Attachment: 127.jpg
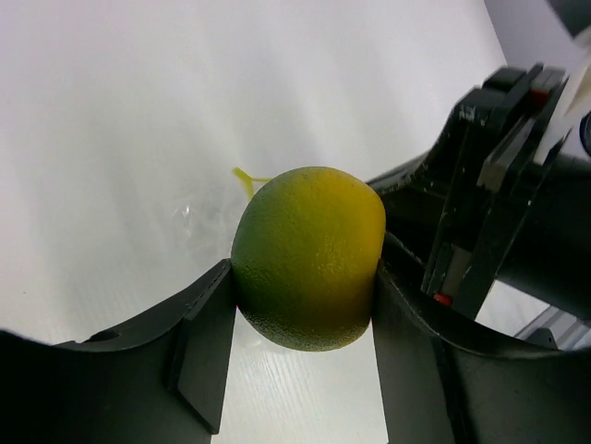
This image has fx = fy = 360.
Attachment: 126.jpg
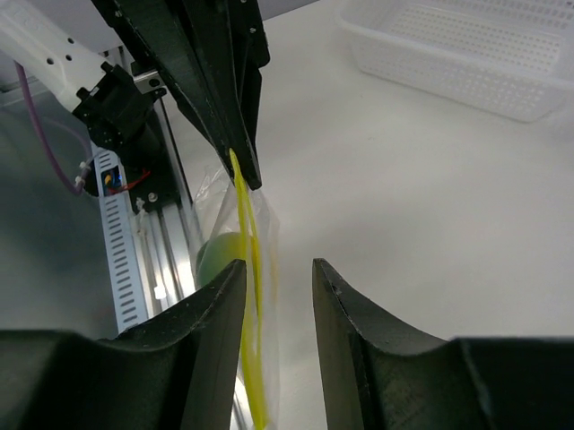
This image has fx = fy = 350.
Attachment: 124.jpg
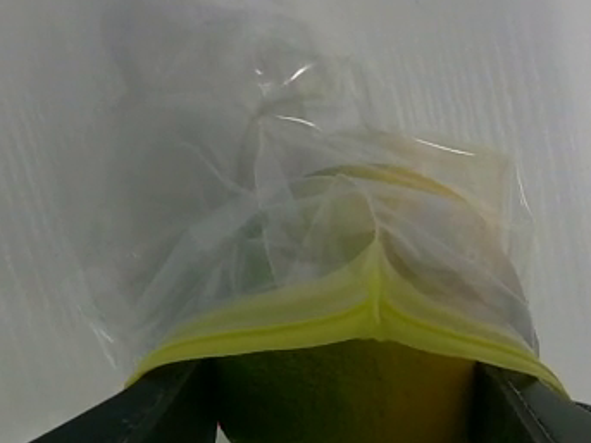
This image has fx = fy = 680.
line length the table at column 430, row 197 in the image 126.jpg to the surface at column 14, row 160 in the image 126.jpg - 66.5 cm
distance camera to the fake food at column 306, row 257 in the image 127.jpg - 11.8 cm
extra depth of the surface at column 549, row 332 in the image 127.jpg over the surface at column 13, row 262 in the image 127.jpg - 25.5 cm
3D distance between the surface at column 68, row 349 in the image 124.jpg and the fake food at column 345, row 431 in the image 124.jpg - 7.5 cm
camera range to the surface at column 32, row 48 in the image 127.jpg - 24.9 cm
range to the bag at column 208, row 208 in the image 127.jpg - 28.7 cm
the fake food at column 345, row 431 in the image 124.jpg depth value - 11.8 cm
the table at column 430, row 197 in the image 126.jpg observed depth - 45.6 cm
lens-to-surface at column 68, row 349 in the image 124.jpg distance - 15.9 cm
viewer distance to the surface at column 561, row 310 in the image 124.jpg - 21.8 cm
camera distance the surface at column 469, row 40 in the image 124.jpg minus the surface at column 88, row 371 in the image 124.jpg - 3.0 cm
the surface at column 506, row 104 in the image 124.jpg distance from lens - 19.9 cm
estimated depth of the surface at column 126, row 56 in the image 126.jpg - 67.7 cm
